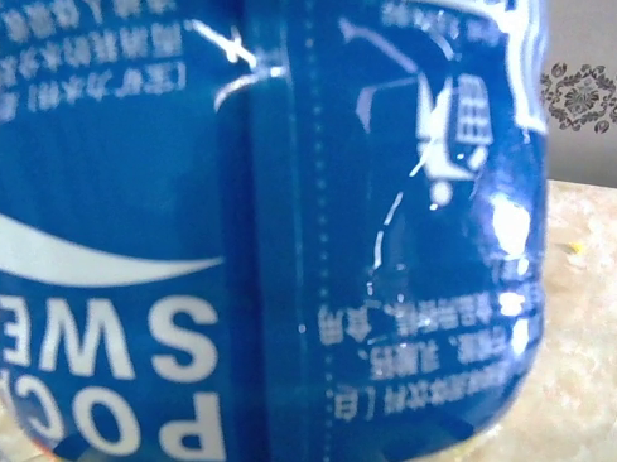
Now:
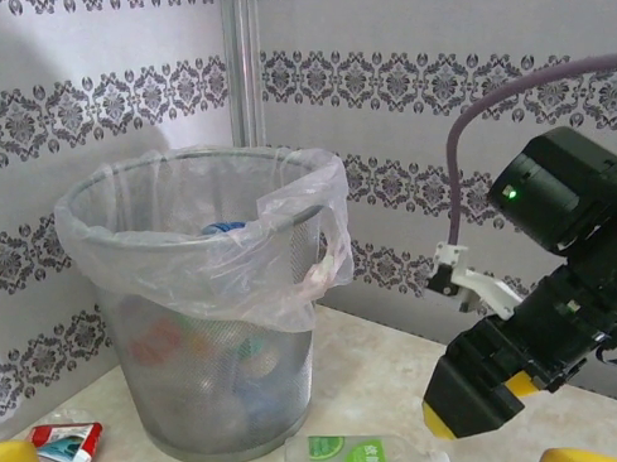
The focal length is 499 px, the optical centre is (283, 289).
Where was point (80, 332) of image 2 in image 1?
out of view
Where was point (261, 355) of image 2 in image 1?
hidden
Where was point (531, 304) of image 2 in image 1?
moved
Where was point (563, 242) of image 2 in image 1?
moved
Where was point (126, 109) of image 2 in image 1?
out of view
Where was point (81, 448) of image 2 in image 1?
out of view
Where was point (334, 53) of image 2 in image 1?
out of view
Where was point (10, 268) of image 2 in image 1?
out of view
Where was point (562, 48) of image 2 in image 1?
out of view
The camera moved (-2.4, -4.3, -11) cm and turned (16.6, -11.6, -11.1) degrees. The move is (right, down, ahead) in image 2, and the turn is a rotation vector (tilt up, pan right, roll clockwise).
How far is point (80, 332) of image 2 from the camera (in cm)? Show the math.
Match in image 1: out of view, so can't triangulate
Depth by eye ≈ 63.8 cm
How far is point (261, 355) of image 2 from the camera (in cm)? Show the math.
Match in image 1: hidden, so can't triangulate
Depth by eye ≈ 48.4 cm
